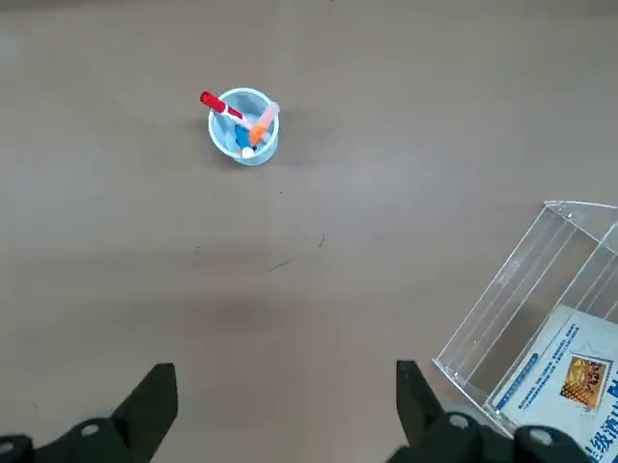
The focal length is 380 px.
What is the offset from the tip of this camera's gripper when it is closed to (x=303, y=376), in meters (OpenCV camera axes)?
(-0.002, 0.175, 0.441)

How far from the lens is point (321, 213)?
0.583 metres

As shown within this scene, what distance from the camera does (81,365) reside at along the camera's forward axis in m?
0.589

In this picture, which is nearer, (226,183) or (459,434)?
(459,434)

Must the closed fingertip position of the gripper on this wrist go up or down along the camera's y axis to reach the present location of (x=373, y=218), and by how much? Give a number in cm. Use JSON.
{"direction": "up", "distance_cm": 7.8}

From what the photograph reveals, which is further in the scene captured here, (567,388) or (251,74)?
(251,74)

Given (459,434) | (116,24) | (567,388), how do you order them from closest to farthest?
(459,434)
(567,388)
(116,24)

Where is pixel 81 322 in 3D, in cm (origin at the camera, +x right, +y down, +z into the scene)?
(-36.1, 14.1, 58.6)

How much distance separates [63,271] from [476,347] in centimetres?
66.6

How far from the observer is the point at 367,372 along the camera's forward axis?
0.598 metres

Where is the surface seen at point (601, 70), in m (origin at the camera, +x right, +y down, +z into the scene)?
(0.453, -0.253, 0.579)

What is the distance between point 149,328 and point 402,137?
0.497 metres

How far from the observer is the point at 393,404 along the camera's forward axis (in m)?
0.602

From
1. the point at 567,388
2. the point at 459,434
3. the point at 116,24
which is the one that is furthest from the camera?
the point at 116,24

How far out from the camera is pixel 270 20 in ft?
1.860

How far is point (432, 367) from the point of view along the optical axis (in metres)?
0.599

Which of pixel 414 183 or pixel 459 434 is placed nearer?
pixel 459 434

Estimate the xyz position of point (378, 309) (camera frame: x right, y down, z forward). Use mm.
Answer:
(107, 121, 593)

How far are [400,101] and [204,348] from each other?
0.494 metres

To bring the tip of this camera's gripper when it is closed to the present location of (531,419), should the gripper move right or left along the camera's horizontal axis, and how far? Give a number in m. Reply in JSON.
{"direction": "right", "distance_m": 0.282}

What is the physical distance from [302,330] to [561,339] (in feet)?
1.169

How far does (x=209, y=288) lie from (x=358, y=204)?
0.269 meters

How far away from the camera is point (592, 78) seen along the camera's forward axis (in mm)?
580

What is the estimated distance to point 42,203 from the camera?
575 millimetres

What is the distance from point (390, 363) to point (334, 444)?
0.162 m

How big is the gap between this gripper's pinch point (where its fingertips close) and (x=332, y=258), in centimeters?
43.4

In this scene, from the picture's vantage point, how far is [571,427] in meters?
0.416
